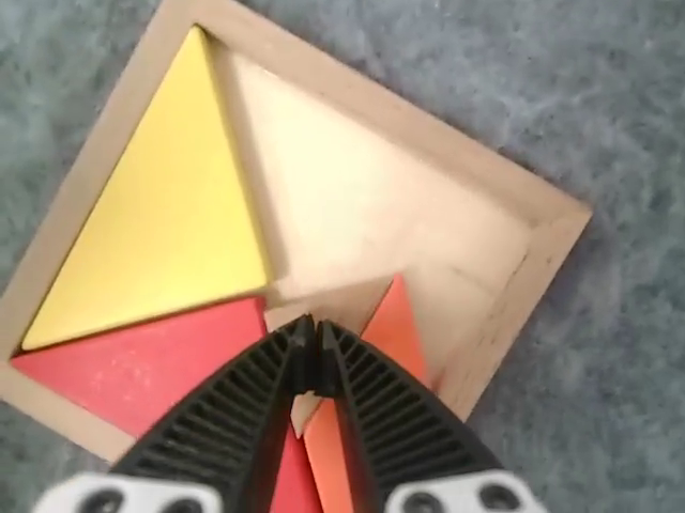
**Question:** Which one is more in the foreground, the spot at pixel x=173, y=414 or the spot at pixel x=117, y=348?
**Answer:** The spot at pixel x=173, y=414

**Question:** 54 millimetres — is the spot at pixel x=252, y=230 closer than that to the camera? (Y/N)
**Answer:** N

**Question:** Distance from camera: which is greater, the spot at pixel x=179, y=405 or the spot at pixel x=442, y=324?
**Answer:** The spot at pixel x=442, y=324

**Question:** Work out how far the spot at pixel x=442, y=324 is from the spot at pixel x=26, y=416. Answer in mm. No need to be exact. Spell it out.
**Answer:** One hundred twenty millimetres

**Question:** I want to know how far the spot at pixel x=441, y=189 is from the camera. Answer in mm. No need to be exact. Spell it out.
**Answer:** One hundred twenty-six millimetres

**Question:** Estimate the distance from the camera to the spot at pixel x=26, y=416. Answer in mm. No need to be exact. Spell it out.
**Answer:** One hundred thirty-nine millimetres

